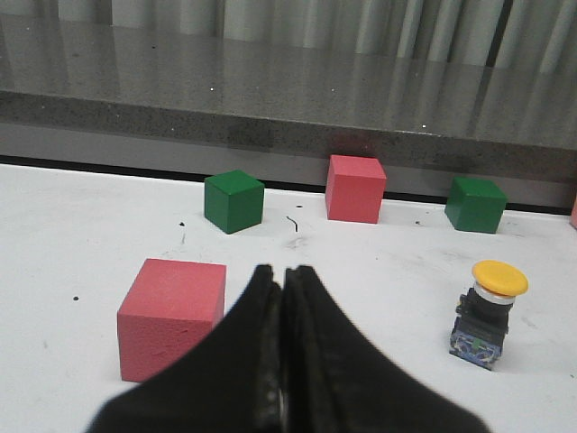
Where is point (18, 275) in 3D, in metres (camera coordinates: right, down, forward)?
(-0.232, 0.068, 0.382)

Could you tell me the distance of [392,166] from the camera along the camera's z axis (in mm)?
570

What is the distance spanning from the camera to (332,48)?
1.14 metres

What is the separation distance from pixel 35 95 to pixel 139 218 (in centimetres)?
20.9

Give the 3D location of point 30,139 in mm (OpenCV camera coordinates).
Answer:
(-327, -72, 564)

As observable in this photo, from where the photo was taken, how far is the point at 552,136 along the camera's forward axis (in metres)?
0.59

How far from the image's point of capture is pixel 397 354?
34.4 cm

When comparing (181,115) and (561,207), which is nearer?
(181,115)

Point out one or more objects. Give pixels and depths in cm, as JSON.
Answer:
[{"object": "pink cube", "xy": [173, 316], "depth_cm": 27.1}]

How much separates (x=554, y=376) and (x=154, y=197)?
0.43 m

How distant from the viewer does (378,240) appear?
494 millimetres

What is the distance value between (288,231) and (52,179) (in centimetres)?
29.9

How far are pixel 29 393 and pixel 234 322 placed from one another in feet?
0.88

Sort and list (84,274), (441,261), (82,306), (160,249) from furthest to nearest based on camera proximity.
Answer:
(441,261) > (160,249) > (84,274) > (82,306)

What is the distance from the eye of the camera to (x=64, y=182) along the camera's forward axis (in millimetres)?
540

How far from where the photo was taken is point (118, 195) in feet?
1.73

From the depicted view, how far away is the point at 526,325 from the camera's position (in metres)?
0.39

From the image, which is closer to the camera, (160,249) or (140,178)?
(160,249)
